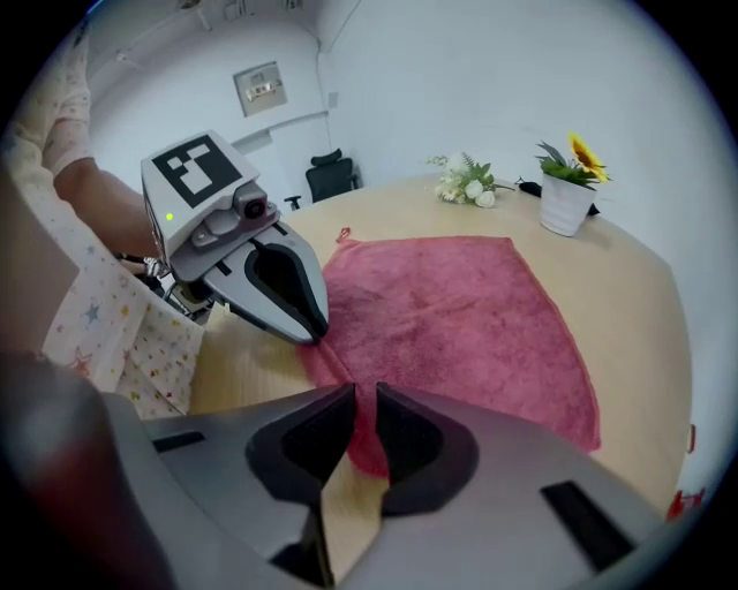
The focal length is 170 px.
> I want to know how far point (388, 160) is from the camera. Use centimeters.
Around 114.1 centimeters.
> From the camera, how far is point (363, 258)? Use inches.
Around 9.8 inches.
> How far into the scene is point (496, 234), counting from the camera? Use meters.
Around 0.237 meters.
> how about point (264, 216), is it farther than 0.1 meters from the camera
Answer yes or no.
Yes.
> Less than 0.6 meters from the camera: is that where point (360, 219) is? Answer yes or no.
Yes.
